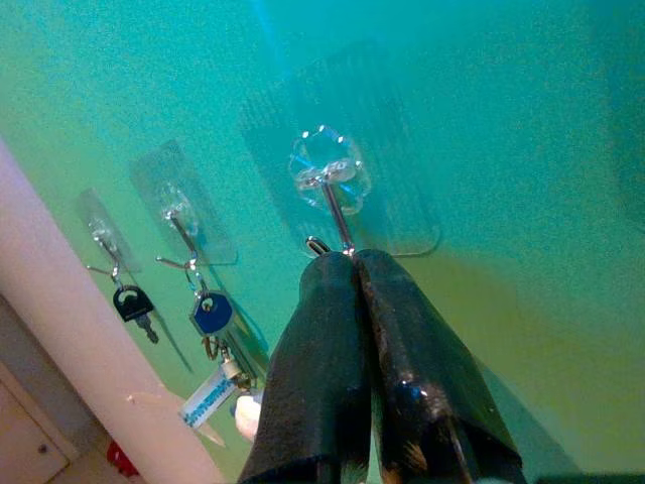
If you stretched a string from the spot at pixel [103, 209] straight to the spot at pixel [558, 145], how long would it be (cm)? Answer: 23.5
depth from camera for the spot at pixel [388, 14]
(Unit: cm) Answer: 8.3
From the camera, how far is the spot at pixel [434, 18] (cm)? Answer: 7.8
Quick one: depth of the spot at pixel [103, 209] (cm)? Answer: 23.6
